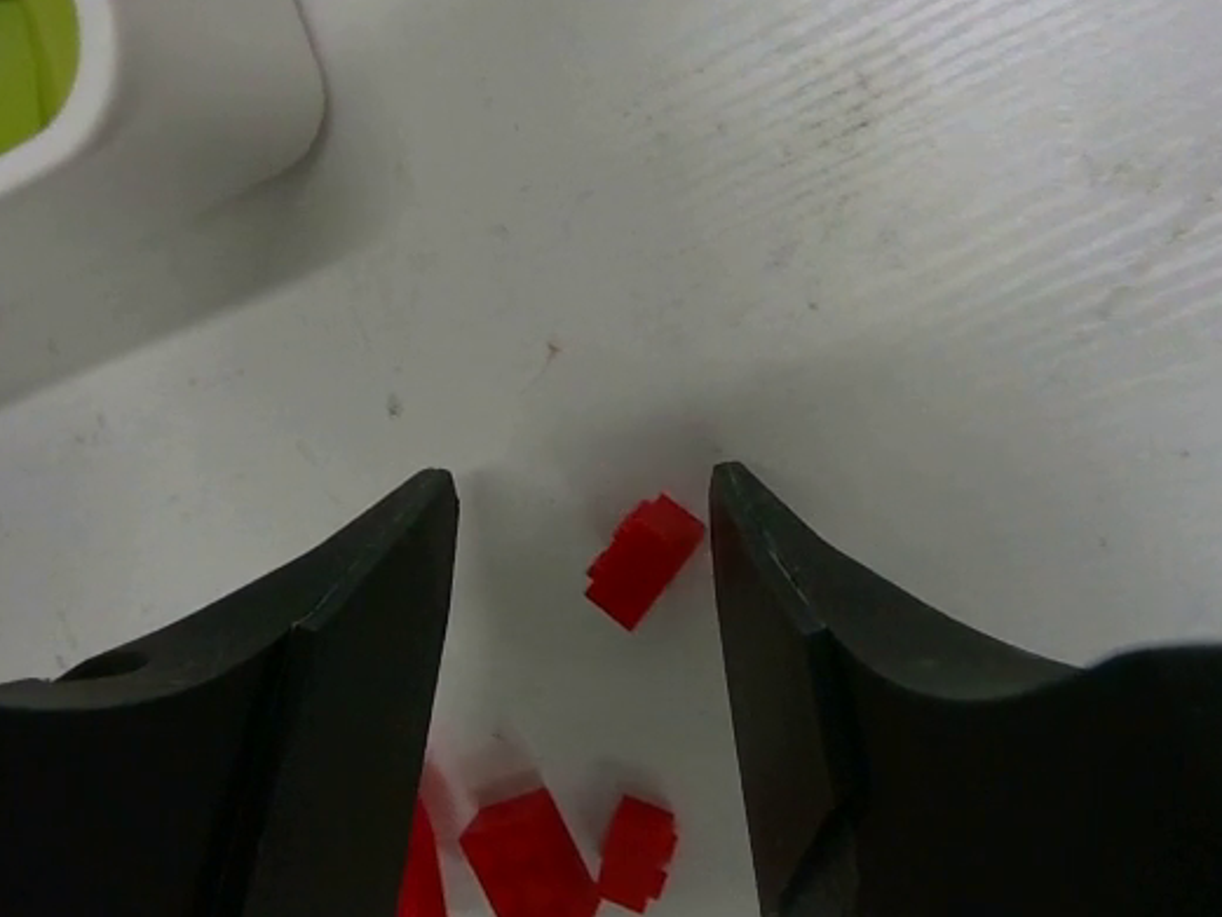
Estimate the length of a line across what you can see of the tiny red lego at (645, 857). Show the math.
Real span ≈ 1.1 cm
Endpoints: (604, 846), (668, 864)
Apparent span = √((668 − 604)² + (864 − 846)²) = 66 px
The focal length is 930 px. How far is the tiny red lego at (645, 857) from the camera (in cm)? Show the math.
Distance = focal length × real span ÷ apparent span = 930 × 1.1 ÷ 66 = 15.5 cm
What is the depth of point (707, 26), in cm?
14.3
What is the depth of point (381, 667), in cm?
9.8
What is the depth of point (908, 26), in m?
0.135
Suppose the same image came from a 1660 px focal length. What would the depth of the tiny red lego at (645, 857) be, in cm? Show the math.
Distance = focal length × real span ÷ apparent span = 1660 × 1.1 ÷ 66 = 27.7 cm
